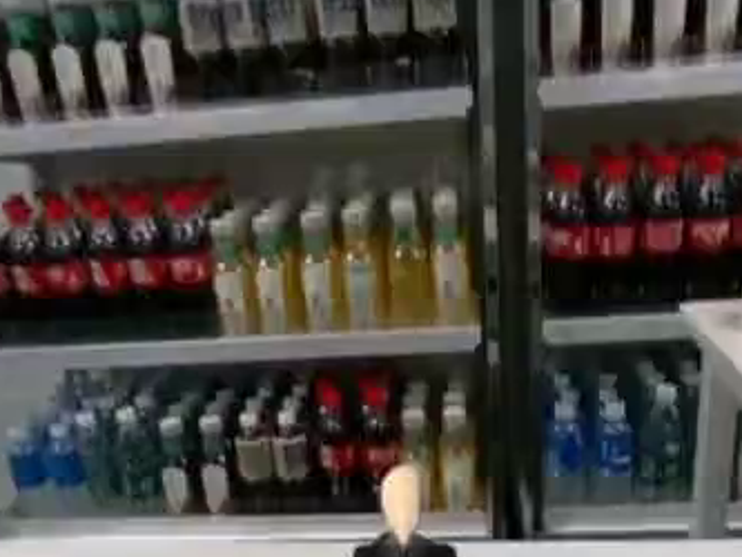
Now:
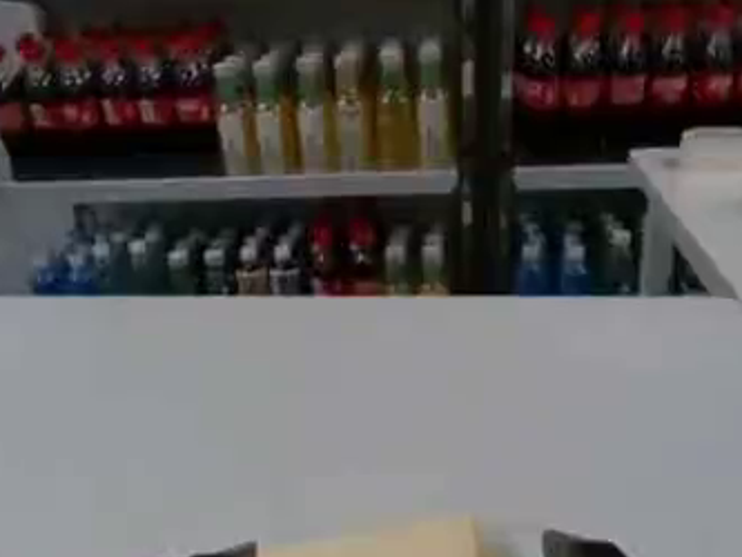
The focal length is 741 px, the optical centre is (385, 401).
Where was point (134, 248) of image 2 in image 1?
[123, 415]
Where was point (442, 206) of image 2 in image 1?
[462, 361]
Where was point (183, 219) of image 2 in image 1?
[178, 380]
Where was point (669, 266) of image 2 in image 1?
[732, 428]
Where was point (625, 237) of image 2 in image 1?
[669, 392]
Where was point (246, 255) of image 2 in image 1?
[246, 420]
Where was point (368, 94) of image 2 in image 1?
[379, 249]
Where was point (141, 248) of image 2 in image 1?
[130, 415]
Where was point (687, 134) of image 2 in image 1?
out of view
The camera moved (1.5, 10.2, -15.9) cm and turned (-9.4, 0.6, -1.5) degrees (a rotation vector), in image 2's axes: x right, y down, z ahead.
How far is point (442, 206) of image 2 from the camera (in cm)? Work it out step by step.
Same point in image 1: (462, 361)
Lens distortion: small
With the camera's turn undone = (462, 361) rotated by (9.4, -0.6, 1.5) degrees = (458, 239)
Shift in y = 239 - 206 = 33 px
Pixels from centre = 239 - 401 = -162 px
Depth = (focal length * move down - pixels from centre * move ahead) / shift = (741 * 10.2 - (-162) * (-15.9)) / 33 = (7558.2 - 2575.8) / 33 = 4982.4 / 33 = 151.0 cm
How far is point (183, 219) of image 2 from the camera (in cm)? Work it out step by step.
Same point in image 1: (178, 380)
Lens distortion: small
With the camera's turn undone = (178, 380) rotated by (9.4, -0.6, 1.5) degrees = (168, 251)
Shift in y = 251 - 219 = 32 px
Pixels from centre = 251 - 401 = -150 px
Depth = (focal length * move down - pixels from centre * move ahead) / shift = (741 * 10.2 - (-150) * (-15.9)) / 32 = (7558.2 - 2385) / 32 = 5173.2 / 32 = 161.7 cm
